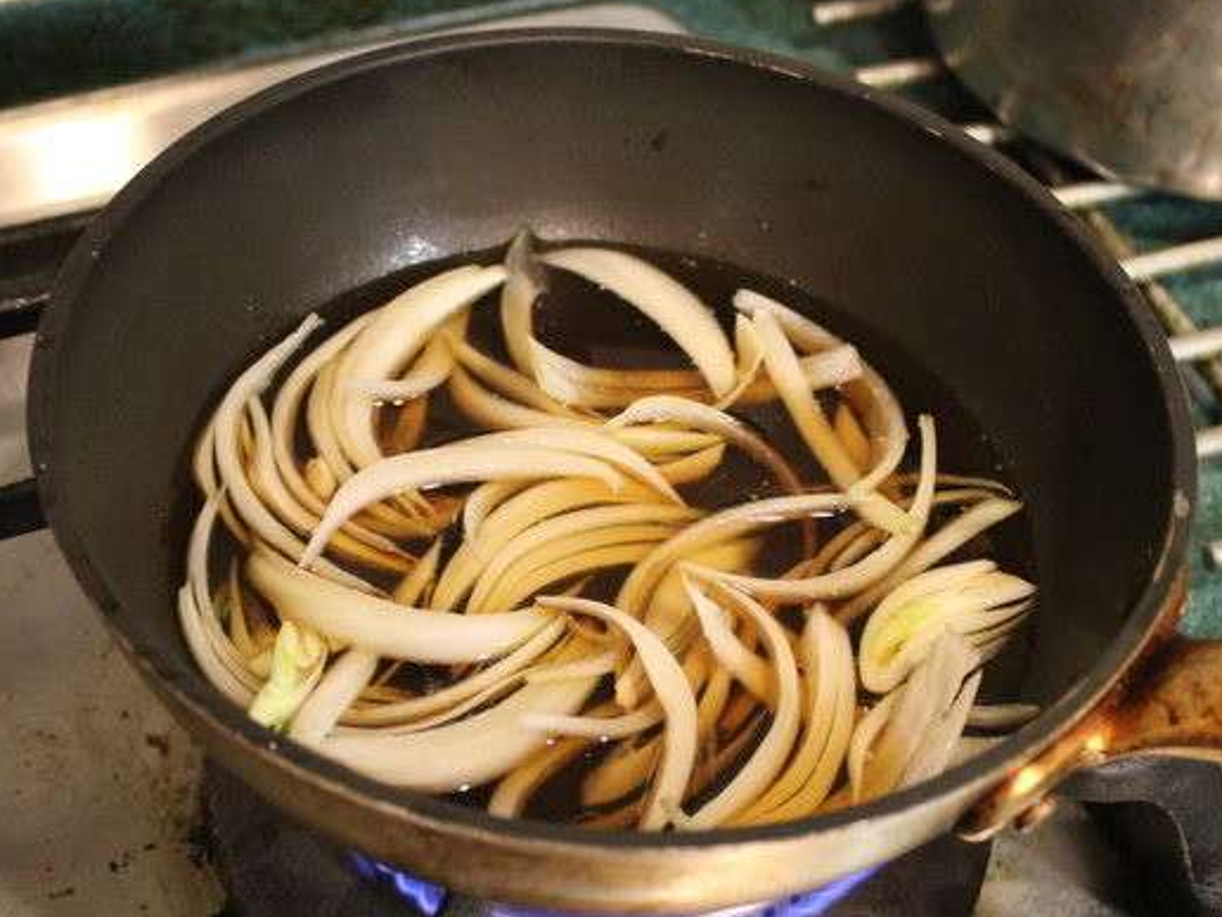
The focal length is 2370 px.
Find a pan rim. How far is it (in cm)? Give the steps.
Pixel: (569, 835)
Opposite edges: (29, 418), (1194, 503)
Size in pixels = √((1194 - 29)² + (503 - 418)²) = 1168 px
Real size ≈ 20.3 cm
Distance = focal length × real size / size in pixels = 2370 × 20.3 / 1168 = 41.2 cm
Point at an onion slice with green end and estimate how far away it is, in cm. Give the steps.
Pixel: (384, 617)
Opposite edges: (249, 581), (526, 638)
Size in pixels = √((526 - 249)² + (638 - 581)²) = 283 px
Real size ≈ 5.8 cm
Distance = focal length × real size / size in pixels = 2370 × 5.8 / 283 = 48.6 cm
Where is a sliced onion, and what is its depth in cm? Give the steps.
Pixel: (451, 472)
Opposite edges: (327, 505), (612, 441)
Size in pixels = √((612 - 327)² + (505 - 441)²) = 292 px
Real size ≈ 6.5 cm
Distance = focal length × real size / size in pixels = 2370 × 6.5 / 292 = 52.8 cm
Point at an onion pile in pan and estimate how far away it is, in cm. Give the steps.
Pixel: (576, 512)
Opposite edges: (207, 505), (1017, 619)
Size in pixels = √((1017 - 207)² + (619 - 505)²) = 818 px
Real size ≈ 17.6 cm
Distance = focal length × real size / size in pixels = 2370 × 17.6 / 818 = 51.0 cm
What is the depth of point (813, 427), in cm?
54.6
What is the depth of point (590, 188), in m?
0.574
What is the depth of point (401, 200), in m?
0.565
